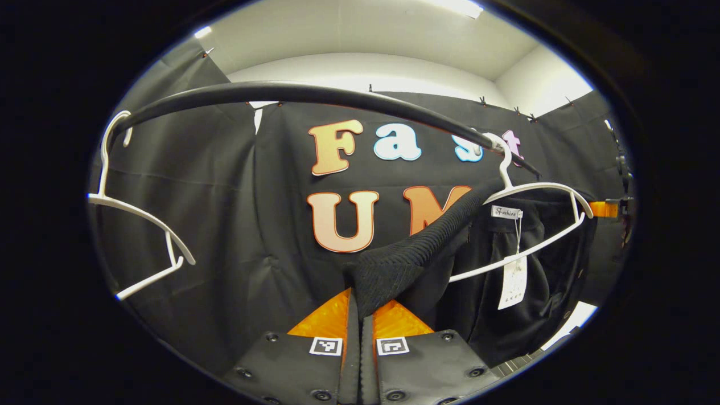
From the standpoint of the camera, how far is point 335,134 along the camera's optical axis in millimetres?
986

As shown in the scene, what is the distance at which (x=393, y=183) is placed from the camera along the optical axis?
900 mm

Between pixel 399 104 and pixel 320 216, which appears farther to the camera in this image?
pixel 320 216

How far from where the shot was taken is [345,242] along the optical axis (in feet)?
2.855

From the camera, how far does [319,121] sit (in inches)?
40.01

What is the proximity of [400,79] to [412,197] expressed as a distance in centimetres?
105.5

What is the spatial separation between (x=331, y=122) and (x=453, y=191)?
833 millimetres

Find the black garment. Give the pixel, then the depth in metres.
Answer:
[395, 265], 0.120 metres

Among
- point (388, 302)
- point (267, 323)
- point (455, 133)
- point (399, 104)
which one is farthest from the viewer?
point (267, 323)

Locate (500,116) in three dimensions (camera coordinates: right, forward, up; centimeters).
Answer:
(106.0, 91.7, 74.4)

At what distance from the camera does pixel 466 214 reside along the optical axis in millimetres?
160

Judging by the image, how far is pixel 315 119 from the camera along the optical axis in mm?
1023

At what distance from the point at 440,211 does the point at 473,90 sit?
1236mm

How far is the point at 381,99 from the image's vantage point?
13.5cm

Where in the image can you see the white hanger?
(538, 244)

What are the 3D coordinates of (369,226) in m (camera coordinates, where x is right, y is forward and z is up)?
(0.044, 0.869, -0.134)

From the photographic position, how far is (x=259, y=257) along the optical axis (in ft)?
2.683

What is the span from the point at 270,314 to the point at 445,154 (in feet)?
4.412

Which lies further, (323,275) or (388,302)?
(323,275)
